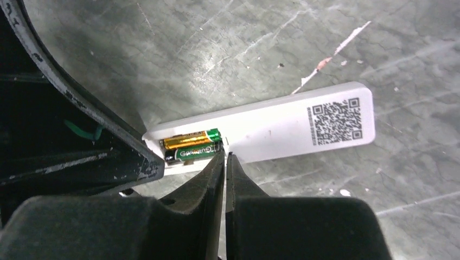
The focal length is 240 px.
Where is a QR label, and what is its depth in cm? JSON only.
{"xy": [334, 117], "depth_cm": 13.6}
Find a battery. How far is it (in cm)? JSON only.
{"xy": [206, 136], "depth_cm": 15.7}
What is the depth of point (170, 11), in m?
0.15
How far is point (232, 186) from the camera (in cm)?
9.0
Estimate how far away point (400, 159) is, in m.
0.16
